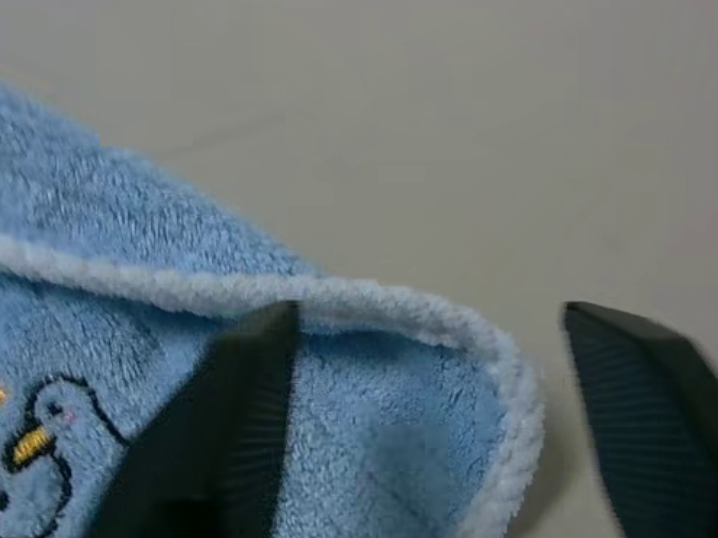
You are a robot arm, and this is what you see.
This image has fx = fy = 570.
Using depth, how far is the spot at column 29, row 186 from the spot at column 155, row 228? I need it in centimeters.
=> 3 cm.
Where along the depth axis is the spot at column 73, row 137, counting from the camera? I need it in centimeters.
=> 14 cm.
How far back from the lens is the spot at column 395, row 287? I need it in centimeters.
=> 12 cm.
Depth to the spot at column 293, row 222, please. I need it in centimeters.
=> 14 cm.
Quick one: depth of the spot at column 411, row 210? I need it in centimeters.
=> 15 cm.
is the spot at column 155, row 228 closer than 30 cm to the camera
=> Yep.
